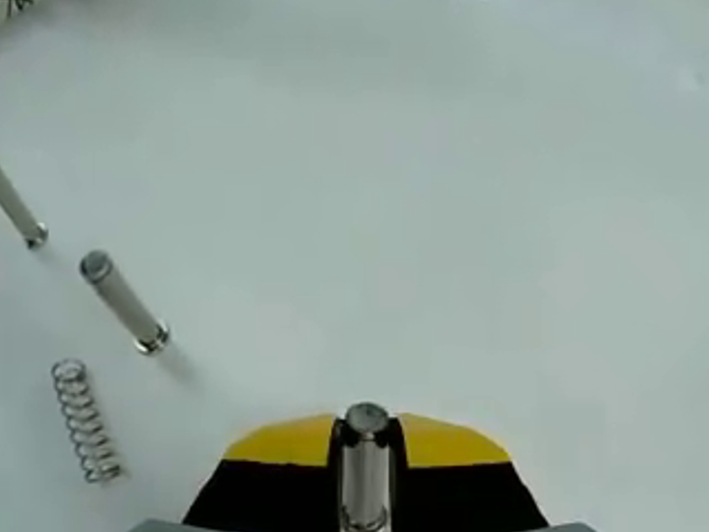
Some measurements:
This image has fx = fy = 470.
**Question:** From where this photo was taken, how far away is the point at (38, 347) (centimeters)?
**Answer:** 18.4 cm

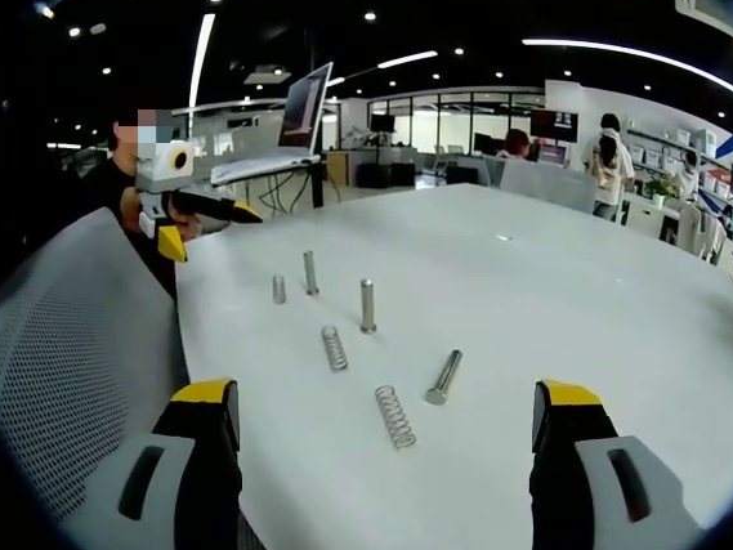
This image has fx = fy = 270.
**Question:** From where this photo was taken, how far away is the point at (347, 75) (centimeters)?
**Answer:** 451.2 cm

